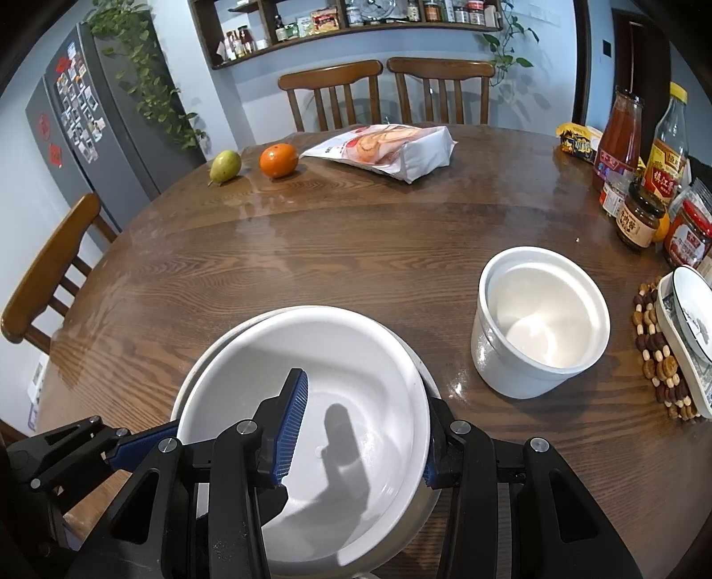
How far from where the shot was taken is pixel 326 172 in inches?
14.59

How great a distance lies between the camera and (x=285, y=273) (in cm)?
25.2

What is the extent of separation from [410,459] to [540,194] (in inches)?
14.12

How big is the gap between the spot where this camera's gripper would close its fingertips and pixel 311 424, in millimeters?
34

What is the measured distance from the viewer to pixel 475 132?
0.417 metres

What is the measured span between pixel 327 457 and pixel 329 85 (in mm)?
1213

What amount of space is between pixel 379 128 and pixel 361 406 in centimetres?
44.3

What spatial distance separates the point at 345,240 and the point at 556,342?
20.8cm

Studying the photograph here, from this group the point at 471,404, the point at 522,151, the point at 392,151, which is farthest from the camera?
the point at 522,151

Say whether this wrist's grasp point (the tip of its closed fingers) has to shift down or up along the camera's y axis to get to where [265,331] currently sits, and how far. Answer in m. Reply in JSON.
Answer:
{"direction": "up", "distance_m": 0.024}

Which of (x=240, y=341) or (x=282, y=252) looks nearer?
(x=240, y=341)

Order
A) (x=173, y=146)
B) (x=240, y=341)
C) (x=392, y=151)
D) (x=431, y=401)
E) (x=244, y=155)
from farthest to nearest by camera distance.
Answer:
(x=173, y=146) → (x=244, y=155) → (x=392, y=151) → (x=240, y=341) → (x=431, y=401)

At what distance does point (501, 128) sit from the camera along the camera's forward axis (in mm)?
432

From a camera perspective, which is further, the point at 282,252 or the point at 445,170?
the point at 445,170

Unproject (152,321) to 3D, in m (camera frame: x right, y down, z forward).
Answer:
(-0.226, 0.019, 0.248)

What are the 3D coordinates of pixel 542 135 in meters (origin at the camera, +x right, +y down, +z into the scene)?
(0.411, -0.369, 0.407)

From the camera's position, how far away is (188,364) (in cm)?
20.5

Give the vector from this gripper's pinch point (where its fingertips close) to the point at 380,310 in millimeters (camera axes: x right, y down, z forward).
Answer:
(19, -32, 80)

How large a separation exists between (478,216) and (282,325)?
0.239 m

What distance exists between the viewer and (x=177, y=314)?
0.804ft

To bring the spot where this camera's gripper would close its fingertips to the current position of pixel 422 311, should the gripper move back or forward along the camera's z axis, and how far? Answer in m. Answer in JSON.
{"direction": "forward", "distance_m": 0.073}

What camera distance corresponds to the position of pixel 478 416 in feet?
0.486

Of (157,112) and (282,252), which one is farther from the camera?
(157,112)

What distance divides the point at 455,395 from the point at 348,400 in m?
0.075

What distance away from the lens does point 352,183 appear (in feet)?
1.100

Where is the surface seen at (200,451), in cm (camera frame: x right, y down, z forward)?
(-4.8, 4.6, 6.6)

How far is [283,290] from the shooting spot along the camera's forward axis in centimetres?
23.8
